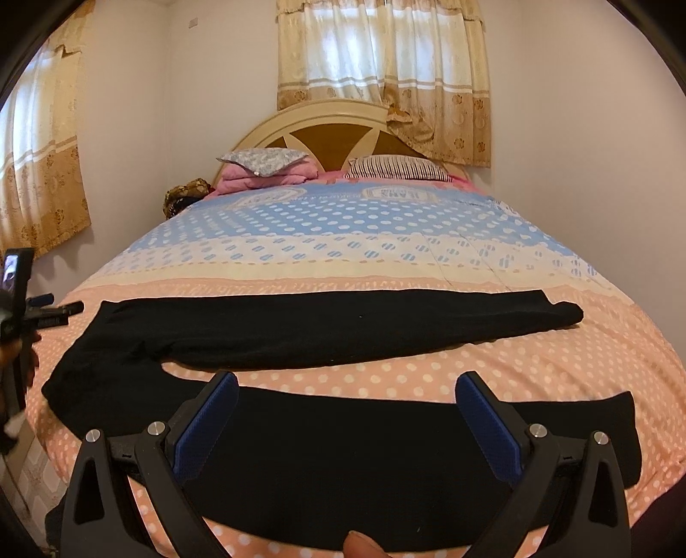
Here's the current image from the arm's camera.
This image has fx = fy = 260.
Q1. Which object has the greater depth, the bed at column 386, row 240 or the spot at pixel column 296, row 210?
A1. the spot at pixel column 296, row 210

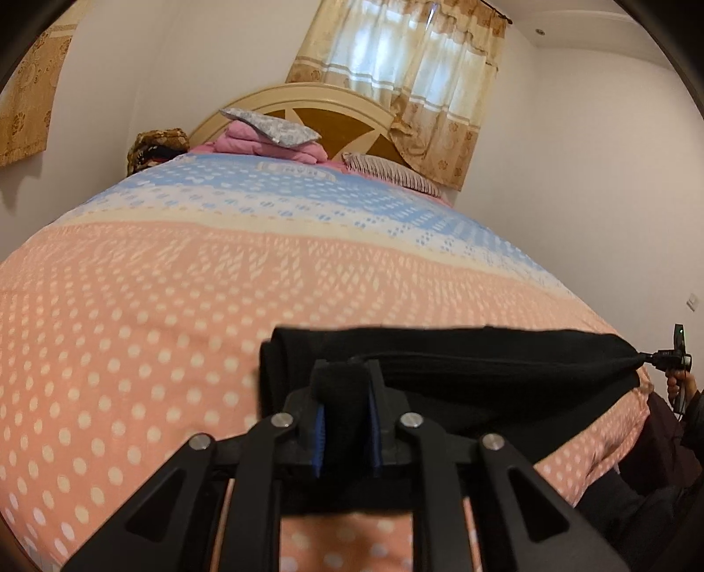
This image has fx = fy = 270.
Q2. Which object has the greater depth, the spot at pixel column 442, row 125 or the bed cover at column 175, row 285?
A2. the spot at pixel column 442, row 125

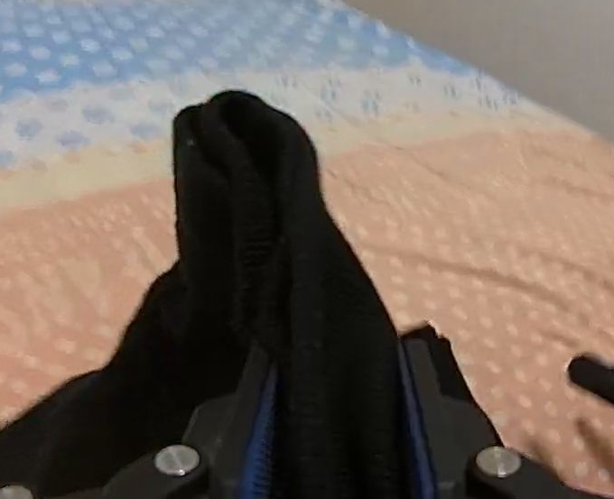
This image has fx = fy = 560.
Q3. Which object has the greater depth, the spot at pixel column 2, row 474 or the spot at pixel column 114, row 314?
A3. the spot at pixel column 114, row 314

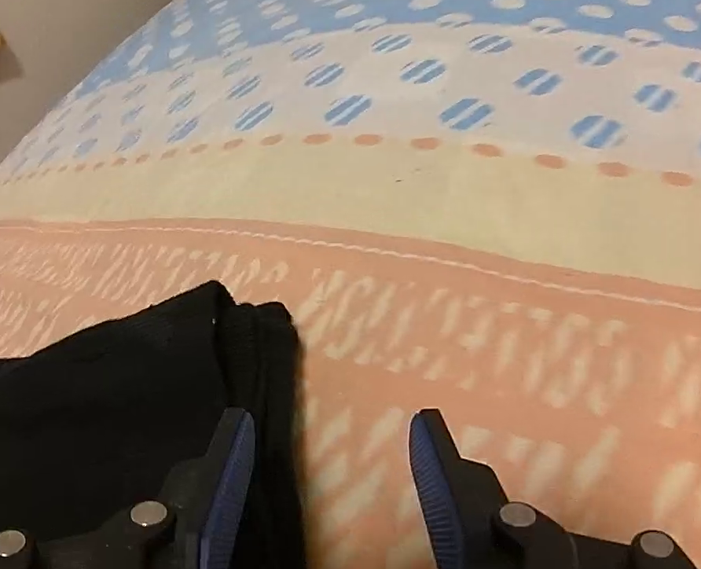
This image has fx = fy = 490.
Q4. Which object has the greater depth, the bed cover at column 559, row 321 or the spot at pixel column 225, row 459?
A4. the bed cover at column 559, row 321

